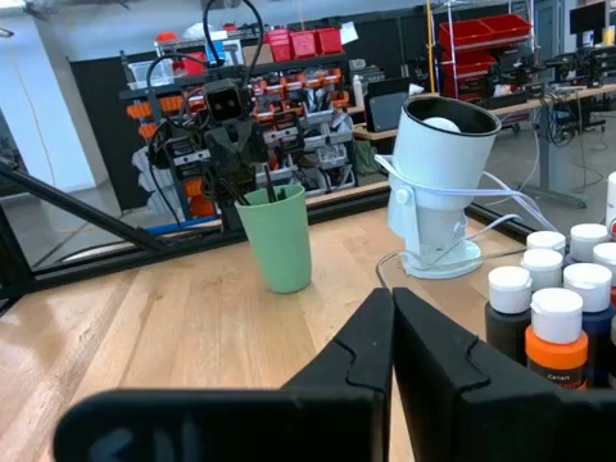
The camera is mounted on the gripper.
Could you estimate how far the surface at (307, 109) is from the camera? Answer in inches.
87.4
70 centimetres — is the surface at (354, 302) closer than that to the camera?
yes
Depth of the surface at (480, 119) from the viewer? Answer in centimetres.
45.2
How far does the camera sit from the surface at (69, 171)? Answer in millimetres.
4164
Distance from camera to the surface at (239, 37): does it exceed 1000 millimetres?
yes
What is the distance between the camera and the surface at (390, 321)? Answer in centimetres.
8.2
